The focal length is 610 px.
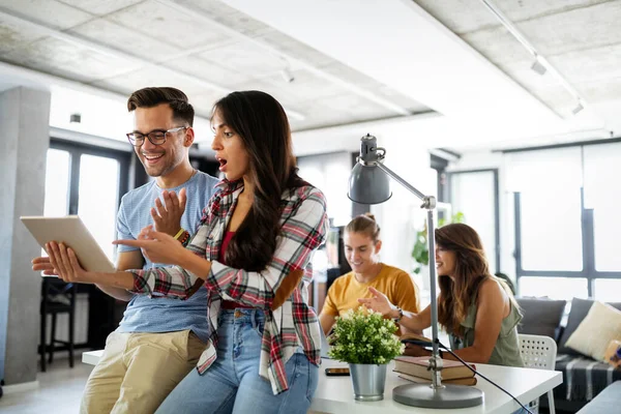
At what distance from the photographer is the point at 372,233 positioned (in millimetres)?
3490

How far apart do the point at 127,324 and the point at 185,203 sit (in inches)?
15.7

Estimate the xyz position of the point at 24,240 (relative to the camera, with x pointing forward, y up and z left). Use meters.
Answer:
(5.29, -0.29, 2.50)

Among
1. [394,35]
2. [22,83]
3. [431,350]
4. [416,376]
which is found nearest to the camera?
[416,376]

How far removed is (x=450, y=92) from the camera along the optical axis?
5727mm

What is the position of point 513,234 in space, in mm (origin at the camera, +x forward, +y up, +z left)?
(9039, -409, -3031)

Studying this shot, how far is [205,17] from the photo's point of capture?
413cm

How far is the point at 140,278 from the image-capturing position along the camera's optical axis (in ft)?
4.98

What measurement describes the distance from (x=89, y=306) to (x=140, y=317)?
247 inches

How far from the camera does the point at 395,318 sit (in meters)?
2.49

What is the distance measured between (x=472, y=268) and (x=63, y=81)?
442 cm

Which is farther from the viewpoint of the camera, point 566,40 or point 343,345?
point 566,40

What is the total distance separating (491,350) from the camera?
2.49 metres

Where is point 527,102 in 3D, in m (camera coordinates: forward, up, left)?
(6.33, 1.09, -2.26)

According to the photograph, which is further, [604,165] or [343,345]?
[604,165]

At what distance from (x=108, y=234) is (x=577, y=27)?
594cm

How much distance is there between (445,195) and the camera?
31.6ft

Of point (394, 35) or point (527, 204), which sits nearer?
point (394, 35)

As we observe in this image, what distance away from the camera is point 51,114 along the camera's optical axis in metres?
6.43

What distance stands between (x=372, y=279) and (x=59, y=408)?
279cm

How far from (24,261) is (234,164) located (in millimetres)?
4428

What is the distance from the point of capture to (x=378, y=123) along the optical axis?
7.19 meters

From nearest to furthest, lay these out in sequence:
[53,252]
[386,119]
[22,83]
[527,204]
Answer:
[53,252], [22,83], [386,119], [527,204]
